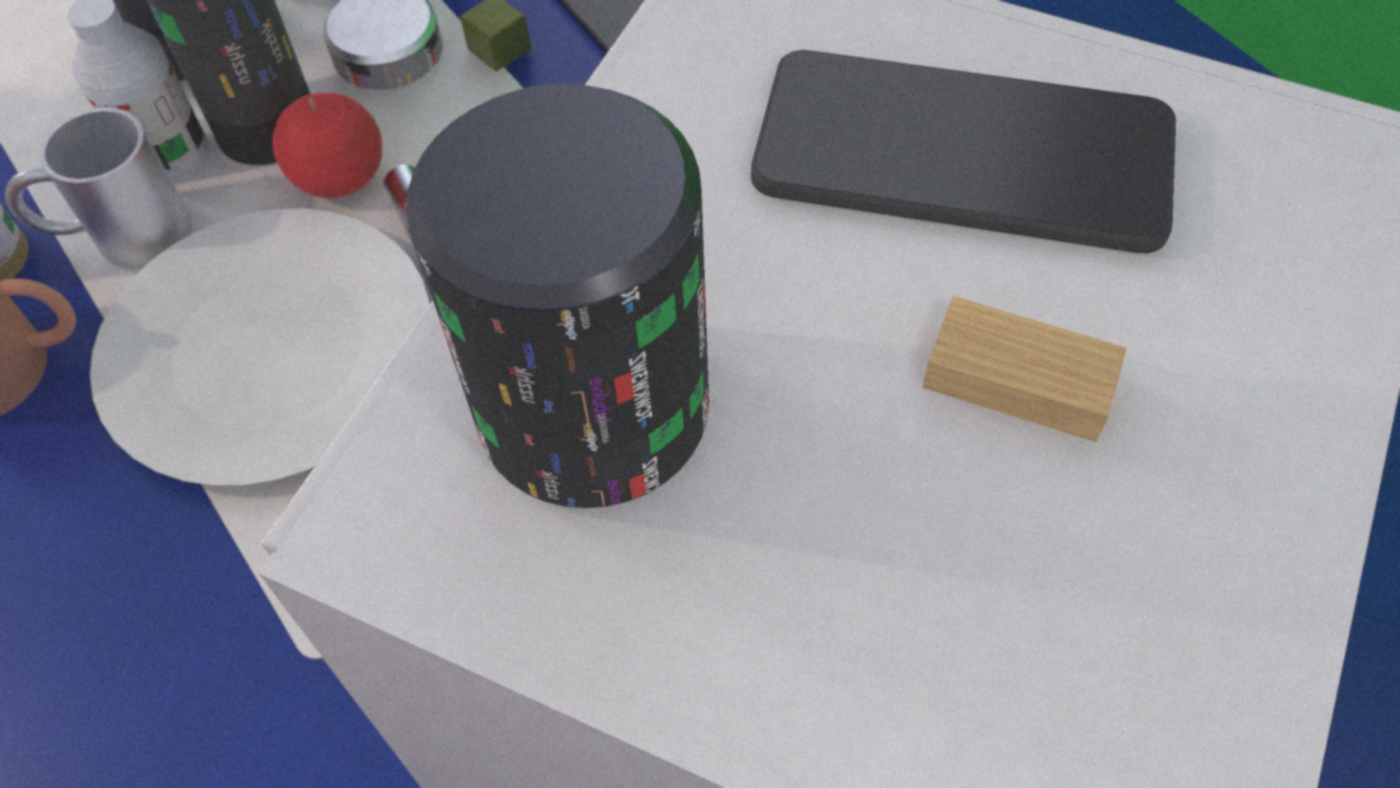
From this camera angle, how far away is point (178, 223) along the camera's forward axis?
87.7cm

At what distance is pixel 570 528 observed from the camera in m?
0.387

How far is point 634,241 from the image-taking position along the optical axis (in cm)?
30.5

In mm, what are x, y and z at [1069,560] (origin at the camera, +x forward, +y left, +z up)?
(377, -109, -49)

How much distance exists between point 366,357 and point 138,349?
14.9 centimetres

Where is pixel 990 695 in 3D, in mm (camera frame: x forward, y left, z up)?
(356, -81, -84)

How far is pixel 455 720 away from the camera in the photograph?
427 mm

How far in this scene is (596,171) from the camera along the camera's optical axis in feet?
1.039

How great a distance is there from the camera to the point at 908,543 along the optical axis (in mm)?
381

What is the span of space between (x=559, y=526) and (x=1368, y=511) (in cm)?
24.4

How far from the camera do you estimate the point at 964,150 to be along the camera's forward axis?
0.454 metres

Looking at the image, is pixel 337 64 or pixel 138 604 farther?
pixel 337 64

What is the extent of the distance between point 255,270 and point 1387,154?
2.254ft

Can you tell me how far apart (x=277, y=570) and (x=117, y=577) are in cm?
43.9

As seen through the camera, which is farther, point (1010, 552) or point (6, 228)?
point (6, 228)

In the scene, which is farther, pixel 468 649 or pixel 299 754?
pixel 299 754

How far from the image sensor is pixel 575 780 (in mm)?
420
